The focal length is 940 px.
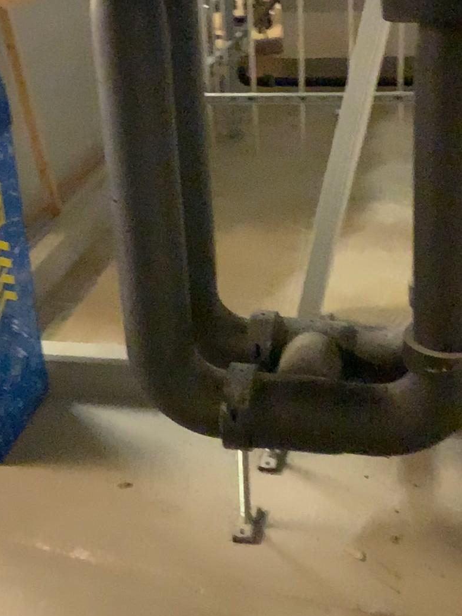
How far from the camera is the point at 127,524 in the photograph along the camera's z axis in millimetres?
2368

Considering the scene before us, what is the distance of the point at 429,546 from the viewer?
2.24 metres

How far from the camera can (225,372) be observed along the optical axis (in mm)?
2233

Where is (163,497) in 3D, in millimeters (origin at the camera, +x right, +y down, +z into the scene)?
(-172, 476, 2451)

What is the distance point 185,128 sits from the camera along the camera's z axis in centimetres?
204

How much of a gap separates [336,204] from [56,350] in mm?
1006

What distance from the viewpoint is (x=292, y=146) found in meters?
4.74

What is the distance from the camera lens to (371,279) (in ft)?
11.7

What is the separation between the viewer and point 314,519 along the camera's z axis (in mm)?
2346

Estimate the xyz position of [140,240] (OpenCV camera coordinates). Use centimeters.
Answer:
(-19, -14, 194)

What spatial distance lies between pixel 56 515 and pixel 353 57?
1.49 meters

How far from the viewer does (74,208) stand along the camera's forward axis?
13.3 ft

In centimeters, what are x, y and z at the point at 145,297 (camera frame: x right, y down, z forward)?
(-18, -2, 199)

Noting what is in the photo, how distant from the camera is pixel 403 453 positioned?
7.17 feet
